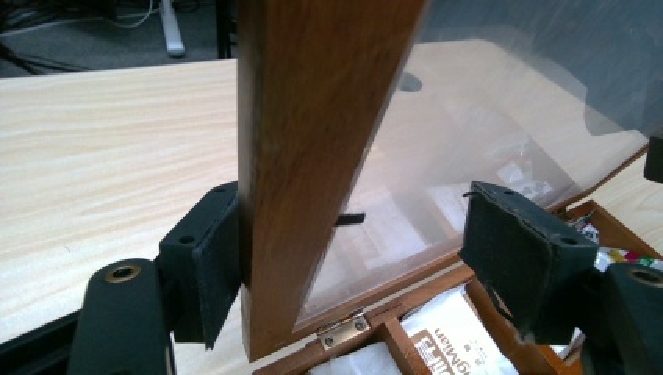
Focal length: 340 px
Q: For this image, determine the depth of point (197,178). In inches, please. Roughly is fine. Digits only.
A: 10
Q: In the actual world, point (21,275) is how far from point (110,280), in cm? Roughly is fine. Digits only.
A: 19
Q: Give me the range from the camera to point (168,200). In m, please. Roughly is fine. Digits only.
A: 0.24
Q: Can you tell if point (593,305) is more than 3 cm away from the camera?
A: Yep.
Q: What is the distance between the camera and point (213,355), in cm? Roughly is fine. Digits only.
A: 18
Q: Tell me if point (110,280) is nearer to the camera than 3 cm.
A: Nope.
